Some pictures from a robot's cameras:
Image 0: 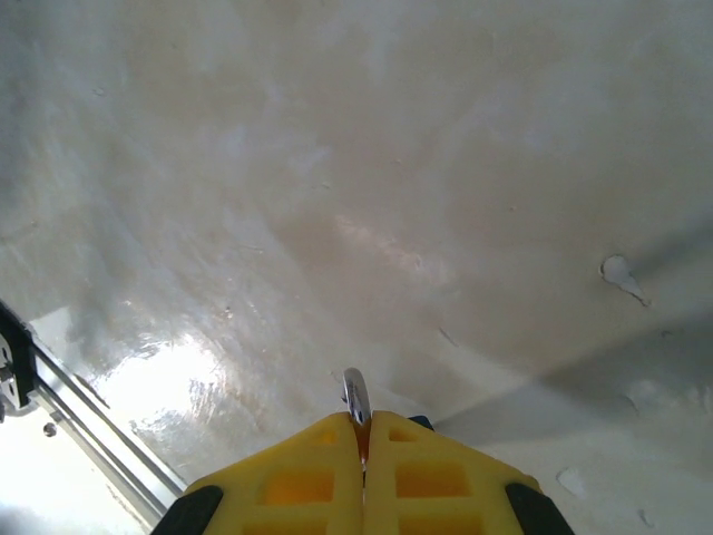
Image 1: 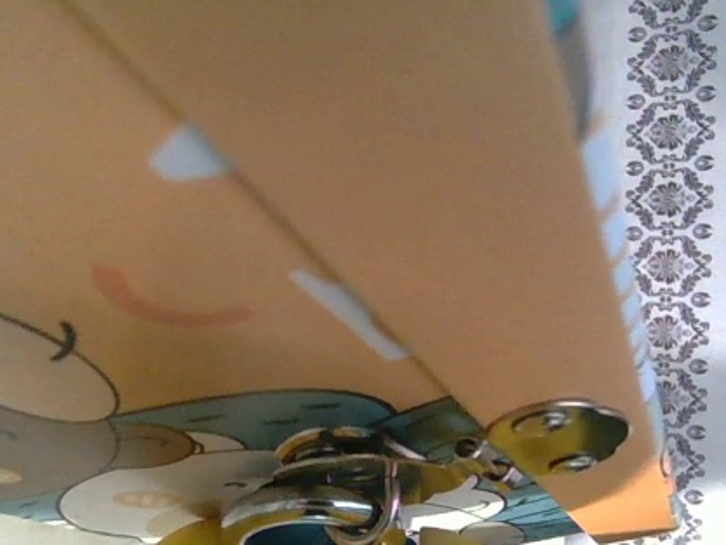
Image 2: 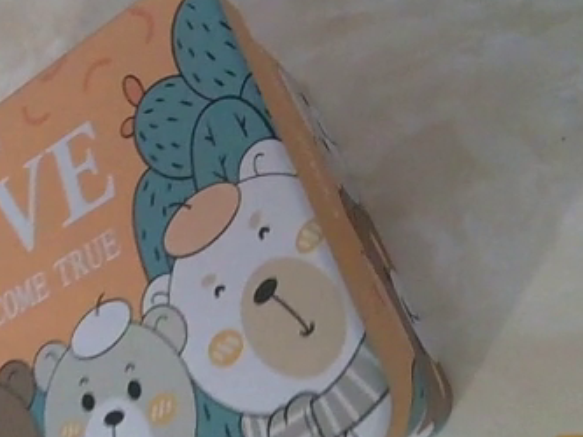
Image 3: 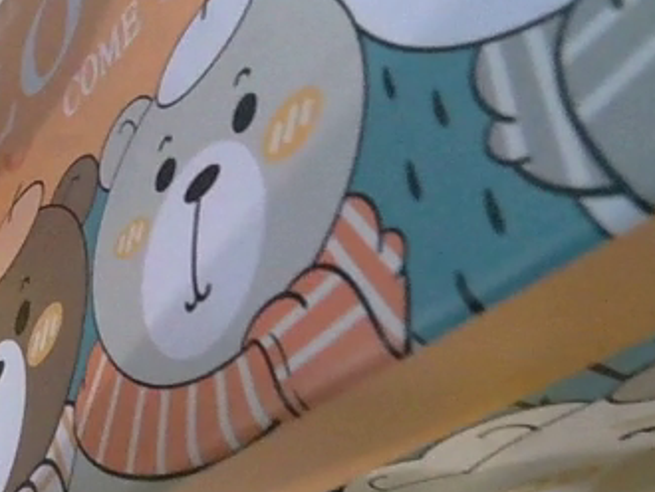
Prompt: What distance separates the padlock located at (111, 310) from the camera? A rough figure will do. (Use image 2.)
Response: 6 inches from the camera.

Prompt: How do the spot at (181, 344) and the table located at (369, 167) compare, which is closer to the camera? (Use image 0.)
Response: It's the table located at (369, 167).

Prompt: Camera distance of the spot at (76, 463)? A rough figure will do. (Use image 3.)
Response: It's about 3 inches away.

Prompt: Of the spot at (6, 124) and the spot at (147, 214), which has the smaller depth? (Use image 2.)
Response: Closer: the spot at (147, 214)

